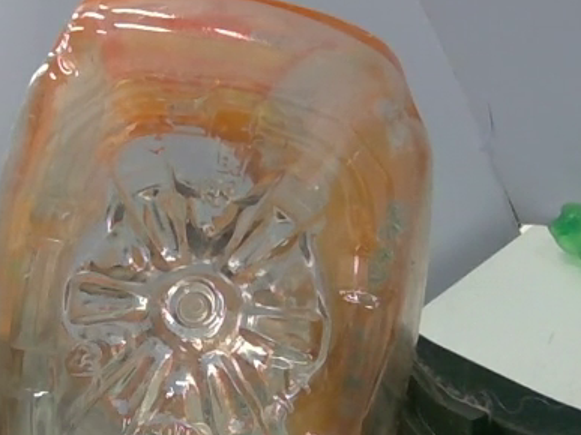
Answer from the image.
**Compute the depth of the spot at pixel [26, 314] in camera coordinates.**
~3.5 in

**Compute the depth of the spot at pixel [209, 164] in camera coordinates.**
~3.7 in

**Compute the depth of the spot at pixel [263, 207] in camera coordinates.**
~3.7 in

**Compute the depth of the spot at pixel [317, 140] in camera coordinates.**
~3.8 in

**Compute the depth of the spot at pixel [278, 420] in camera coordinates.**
~3.6 in

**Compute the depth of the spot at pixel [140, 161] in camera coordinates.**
~3.6 in

